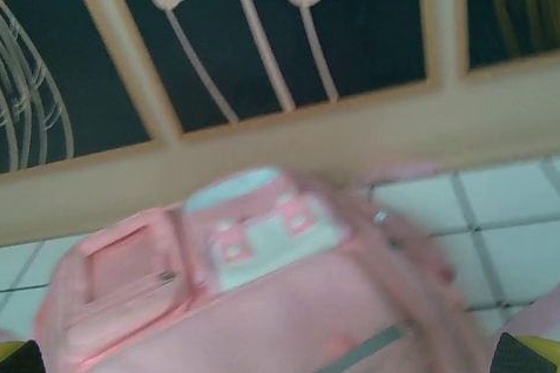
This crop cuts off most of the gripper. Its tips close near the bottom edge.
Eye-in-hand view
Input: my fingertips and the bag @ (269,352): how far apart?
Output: 0.217 meters
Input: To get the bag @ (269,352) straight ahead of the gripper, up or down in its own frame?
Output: down
